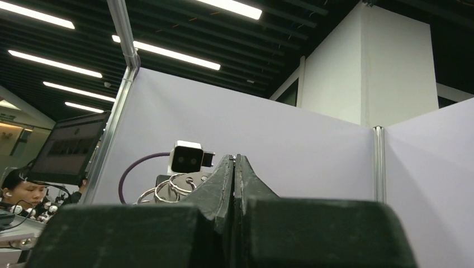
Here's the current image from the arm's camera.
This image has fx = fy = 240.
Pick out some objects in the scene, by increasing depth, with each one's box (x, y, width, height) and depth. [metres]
1. small black camera: [170, 141, 35, 32]; 0.341 m
2. black computer monitor: [27, 112, 83, 73]; 0.648 m

